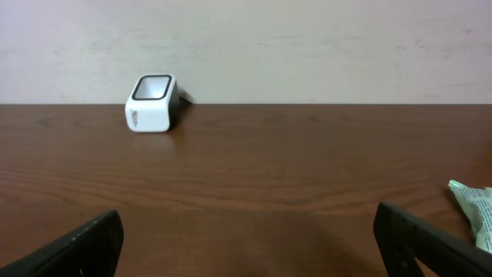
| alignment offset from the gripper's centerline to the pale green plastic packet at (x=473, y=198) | Right by 267 mm, down by 113 mm. |
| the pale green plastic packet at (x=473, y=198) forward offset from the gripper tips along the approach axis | 162 mm. |
